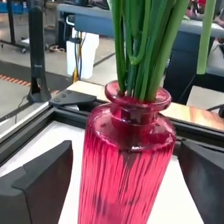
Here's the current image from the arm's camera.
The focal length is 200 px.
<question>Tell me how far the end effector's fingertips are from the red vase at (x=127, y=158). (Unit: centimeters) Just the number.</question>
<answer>1.7</answer>
